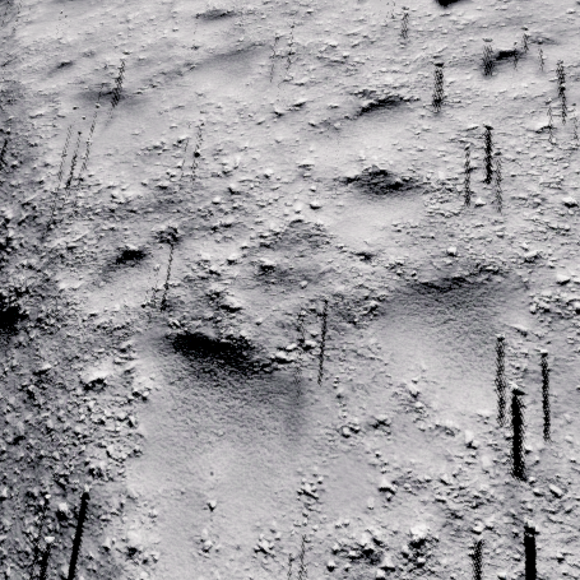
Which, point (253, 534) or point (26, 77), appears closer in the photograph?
point (253, 534)

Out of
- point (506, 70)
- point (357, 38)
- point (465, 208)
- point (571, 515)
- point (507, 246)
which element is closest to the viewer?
point (571, 515)

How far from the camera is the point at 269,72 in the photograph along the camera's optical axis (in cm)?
468

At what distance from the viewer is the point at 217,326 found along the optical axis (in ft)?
10.5

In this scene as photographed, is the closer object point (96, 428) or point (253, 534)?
point (253, 534)

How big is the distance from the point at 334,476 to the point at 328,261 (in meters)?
1.51

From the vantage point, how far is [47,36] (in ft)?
21.7

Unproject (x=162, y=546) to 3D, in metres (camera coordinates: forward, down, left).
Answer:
(2.61, 1.51, 0.76)

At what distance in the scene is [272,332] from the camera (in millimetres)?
3066

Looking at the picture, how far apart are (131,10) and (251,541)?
292 inches

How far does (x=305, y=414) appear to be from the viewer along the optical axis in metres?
2.76

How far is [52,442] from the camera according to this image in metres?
3.14

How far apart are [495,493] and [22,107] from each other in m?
6.87

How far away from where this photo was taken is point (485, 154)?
134 inches

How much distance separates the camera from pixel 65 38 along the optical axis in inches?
250

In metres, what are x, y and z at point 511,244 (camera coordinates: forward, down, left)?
(2.96, -0.35, -1.65)

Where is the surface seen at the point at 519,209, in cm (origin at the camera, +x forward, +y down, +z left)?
(308, -63, -179)

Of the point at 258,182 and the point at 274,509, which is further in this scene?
the point at 258,182

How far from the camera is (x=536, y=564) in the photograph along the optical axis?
7.27 feet

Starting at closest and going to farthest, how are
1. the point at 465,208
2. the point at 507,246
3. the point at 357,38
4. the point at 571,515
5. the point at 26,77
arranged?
the point at 571,515
the point at 507,246
the point at 465,208
the point at 357,38
the point at 26,77

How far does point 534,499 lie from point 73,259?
13.1ft

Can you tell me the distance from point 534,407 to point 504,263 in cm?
100

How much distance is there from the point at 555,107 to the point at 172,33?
502cm
